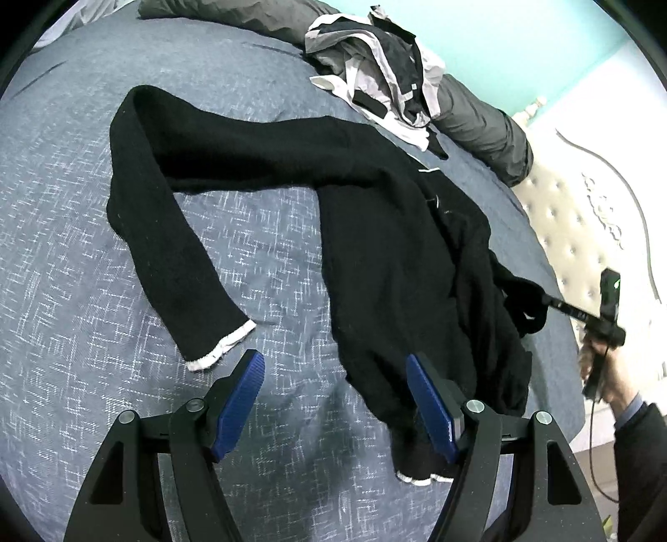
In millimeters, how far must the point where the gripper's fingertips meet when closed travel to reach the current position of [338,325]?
86

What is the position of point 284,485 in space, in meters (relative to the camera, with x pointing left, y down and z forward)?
(0.033, 0.132, 0.130)

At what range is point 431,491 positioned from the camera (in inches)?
7.00

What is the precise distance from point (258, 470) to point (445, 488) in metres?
0.196

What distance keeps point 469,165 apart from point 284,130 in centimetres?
81.8

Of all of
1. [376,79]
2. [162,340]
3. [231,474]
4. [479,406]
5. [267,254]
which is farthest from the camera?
[376,79]

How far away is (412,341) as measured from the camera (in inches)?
9.21

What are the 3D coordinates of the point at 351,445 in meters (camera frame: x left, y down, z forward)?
(-0.014, 0.127, 0.176)

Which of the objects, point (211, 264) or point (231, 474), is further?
point (211, 264)

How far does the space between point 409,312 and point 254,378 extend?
0.621 ft

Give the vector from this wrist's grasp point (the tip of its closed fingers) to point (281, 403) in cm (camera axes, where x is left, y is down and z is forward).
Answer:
(3.7, 4.7, 3.3)

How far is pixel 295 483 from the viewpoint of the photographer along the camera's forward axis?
135mm

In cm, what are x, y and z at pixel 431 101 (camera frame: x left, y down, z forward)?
(-29.0, -55.1, 58.7)

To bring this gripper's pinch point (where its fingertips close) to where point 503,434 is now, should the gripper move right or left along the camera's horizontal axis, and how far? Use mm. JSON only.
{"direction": "right", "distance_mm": 55}

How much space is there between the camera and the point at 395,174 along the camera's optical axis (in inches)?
12.49

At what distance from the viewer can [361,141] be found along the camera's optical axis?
1.097 ft

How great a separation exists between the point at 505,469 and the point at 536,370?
0.904ft

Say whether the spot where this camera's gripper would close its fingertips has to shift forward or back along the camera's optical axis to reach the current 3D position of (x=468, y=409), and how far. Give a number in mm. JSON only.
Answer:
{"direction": "back", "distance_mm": 62}

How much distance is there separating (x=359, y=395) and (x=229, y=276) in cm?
14.4

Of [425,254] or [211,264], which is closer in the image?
[211,264]

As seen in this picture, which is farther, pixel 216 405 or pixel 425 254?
pixel 425 254

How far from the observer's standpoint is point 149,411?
0.115m

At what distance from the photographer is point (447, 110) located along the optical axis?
2.405ft

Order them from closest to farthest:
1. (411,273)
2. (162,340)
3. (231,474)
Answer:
(231,474) < (162,340) < (411,273)

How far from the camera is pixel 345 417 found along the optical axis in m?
0.186

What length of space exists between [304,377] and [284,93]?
43.4cm

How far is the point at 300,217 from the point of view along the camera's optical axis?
0.246m
